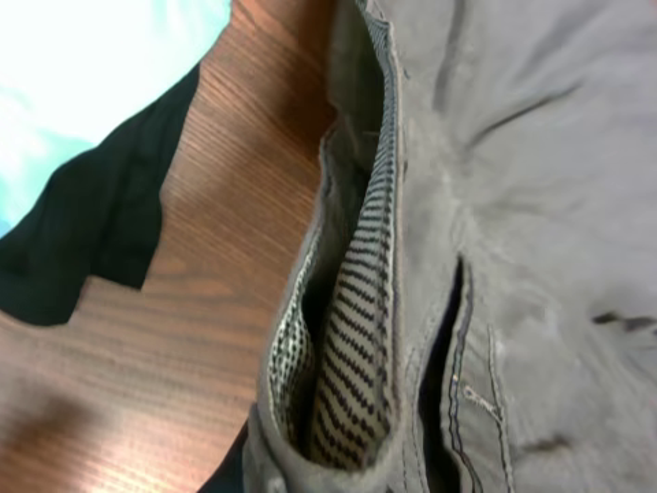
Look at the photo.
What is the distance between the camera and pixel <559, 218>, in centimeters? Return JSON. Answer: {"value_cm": 37.7}
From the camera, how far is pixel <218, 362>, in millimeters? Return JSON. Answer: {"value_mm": 279}
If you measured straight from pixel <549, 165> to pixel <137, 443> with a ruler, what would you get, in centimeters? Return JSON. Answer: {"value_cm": 36.1}
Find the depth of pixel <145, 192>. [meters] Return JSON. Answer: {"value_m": 0.247}
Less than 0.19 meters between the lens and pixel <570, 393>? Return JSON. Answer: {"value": false}
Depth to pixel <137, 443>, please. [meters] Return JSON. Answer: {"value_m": 0.263}
